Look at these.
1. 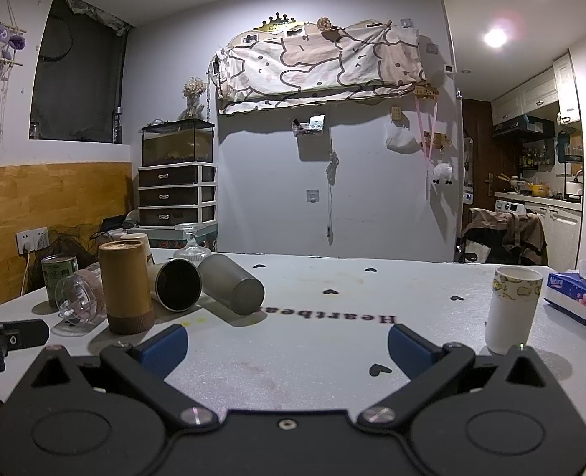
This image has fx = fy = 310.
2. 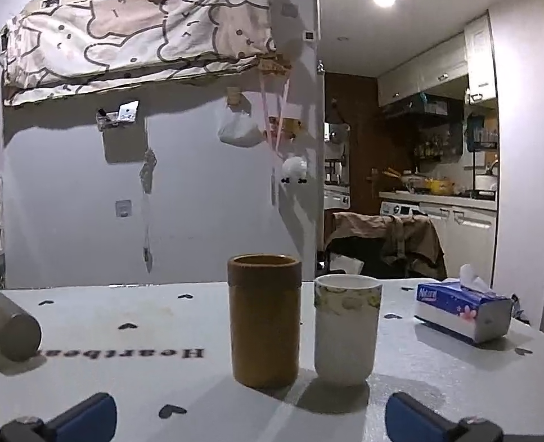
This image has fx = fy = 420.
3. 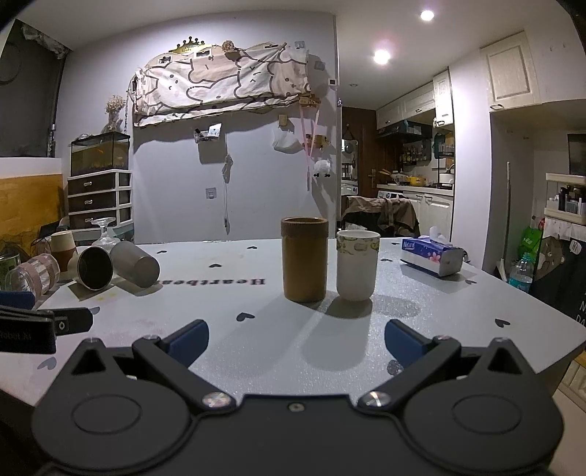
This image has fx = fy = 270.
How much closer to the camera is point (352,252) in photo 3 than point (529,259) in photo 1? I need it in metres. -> 0.73 meters
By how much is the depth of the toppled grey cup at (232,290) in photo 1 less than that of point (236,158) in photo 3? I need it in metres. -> 0.86 meters
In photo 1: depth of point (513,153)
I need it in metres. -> 2.78 meters
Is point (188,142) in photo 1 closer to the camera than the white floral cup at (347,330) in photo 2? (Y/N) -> N
